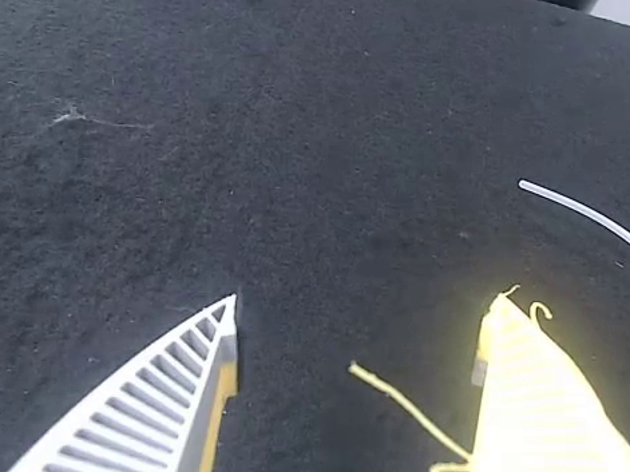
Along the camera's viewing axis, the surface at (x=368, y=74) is 31.6 cm out.
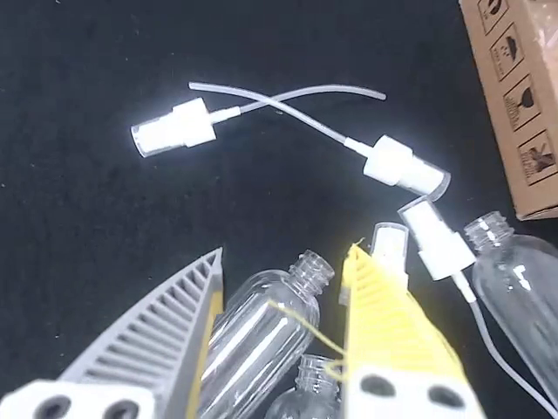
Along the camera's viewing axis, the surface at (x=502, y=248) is 20.7 cm out.
